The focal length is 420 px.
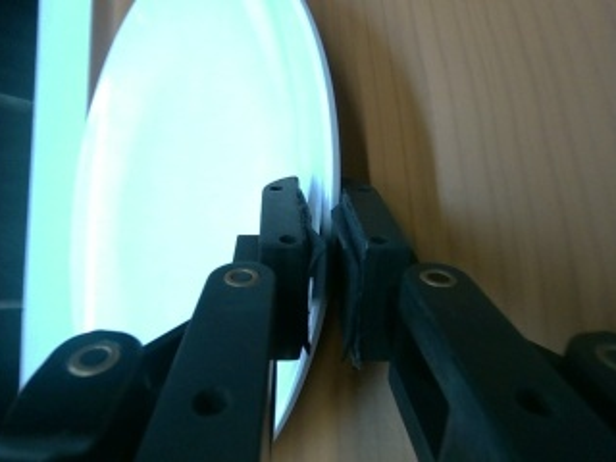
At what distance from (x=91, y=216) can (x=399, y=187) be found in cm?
21.1

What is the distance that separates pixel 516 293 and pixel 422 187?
36 mm

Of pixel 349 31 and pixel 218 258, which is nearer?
pixel 349 31

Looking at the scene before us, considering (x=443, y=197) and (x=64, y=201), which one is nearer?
(x=443, y=197)

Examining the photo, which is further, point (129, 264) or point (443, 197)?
point (129, 264)

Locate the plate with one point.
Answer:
[191, 174]

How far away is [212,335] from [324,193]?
0.055 meters

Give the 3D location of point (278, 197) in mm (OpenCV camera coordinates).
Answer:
(-8, -9, 106)

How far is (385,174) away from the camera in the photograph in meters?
0.122

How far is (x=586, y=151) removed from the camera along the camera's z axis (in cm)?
8.9

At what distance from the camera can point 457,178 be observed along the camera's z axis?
108 mm

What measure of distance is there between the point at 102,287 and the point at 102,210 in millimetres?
47

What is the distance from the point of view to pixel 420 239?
114 millimetres

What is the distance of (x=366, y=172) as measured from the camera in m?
0.124

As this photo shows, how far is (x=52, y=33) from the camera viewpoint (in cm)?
39.3

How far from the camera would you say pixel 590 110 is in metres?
0.089

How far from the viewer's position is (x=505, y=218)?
0.099m

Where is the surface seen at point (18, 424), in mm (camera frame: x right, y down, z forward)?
(-35, 23, 48)
